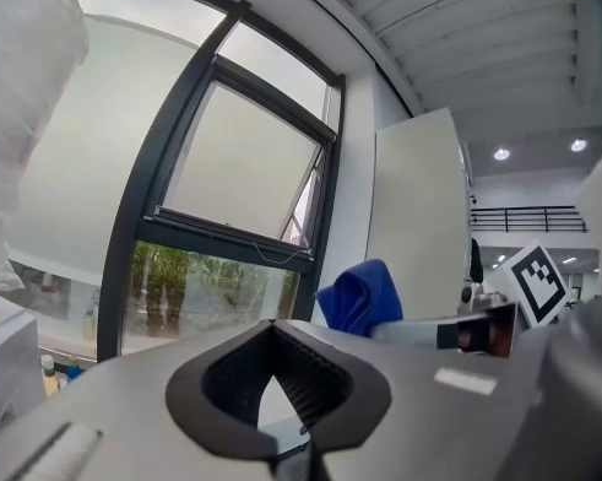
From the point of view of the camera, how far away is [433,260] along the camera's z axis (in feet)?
2.151

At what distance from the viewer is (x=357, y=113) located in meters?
1.096

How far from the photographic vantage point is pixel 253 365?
0.085 metres

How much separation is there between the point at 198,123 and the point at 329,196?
2.727 feet

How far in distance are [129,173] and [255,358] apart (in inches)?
30.11

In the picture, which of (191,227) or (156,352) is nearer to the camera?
(156,352)

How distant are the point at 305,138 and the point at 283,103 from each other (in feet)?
0.969

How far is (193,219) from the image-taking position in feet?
2.033

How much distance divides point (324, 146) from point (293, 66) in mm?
717

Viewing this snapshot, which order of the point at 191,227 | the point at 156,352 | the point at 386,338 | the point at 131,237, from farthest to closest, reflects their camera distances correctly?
the point at 191,227
the point at 131,237
the point at 386,338
the point at 156,352

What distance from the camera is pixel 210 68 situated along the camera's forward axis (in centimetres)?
59.3

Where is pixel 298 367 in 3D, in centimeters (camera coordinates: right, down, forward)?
(0.0, 6.4, 8.4)

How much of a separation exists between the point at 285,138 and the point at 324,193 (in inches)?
16.60

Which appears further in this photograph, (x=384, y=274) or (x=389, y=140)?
(x=389, y=140)

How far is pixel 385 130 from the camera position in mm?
924

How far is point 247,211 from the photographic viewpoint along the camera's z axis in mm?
995

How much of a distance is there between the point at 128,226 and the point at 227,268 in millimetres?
496

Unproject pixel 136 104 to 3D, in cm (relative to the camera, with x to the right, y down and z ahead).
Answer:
(-64.1, -55.1, 46.0)

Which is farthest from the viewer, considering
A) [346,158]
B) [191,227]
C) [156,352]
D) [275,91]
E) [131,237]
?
[346,158]

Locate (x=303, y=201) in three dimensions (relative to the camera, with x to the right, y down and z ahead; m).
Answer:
(0.019, -0.254, 1.206)

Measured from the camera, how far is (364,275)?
0.157 meters

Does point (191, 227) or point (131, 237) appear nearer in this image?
point (131, 237)

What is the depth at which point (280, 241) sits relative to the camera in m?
0.887
